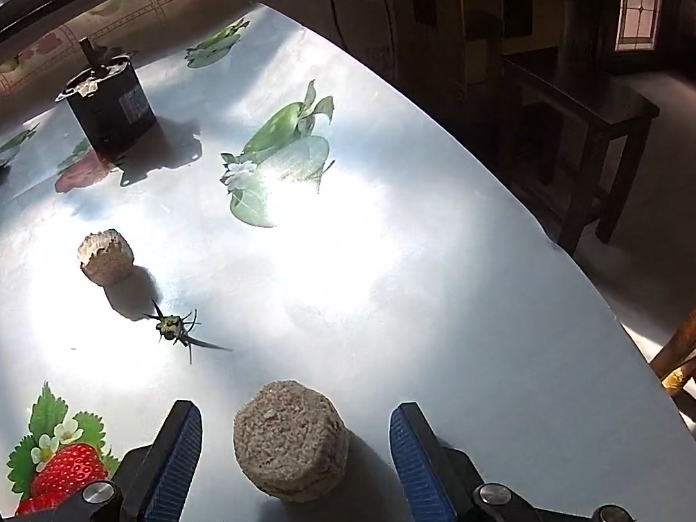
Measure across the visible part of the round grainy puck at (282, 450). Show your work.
True span ≈ 3.0 cm
Opposite edges: (250, 480), (334, 405)
Span in the image = √((334 − 250)² + (480 − 405)²) = 113 px
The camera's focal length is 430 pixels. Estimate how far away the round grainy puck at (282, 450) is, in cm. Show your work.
Depth = focal length × true span / span in the image = 430 × 3.0 / 113 = 11.4 cm
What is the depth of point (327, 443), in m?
0.11
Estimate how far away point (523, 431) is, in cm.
10.5
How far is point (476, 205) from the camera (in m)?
0.13
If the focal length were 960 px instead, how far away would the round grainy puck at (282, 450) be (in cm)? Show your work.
Depth = focal length × true span / span in the image = 960 × 3.0 / 113 = 25.5 cm
